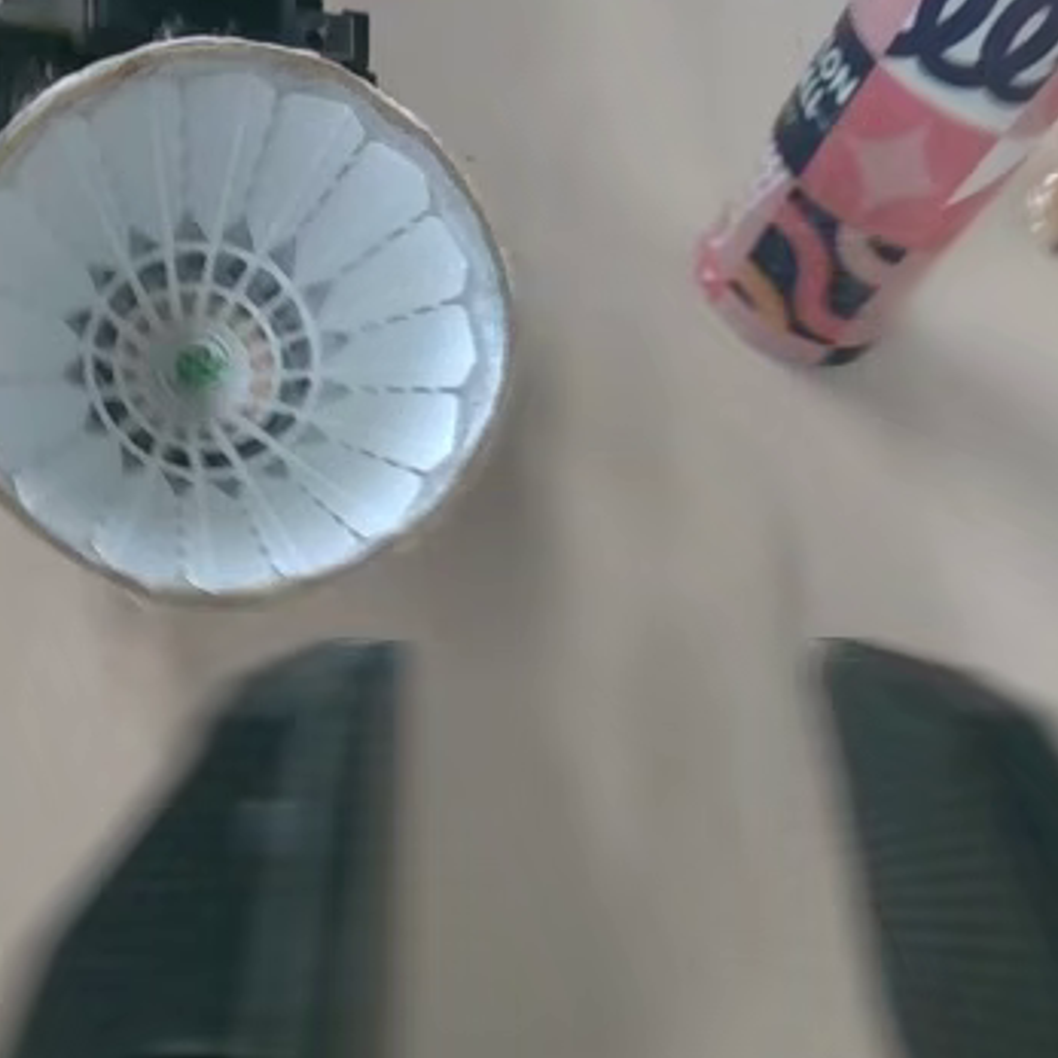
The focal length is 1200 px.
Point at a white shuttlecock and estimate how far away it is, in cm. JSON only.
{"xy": [224, 297], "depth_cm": 17.4}
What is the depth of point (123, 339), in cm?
17.0
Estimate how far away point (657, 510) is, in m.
0.322
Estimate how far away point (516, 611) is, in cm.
28.5
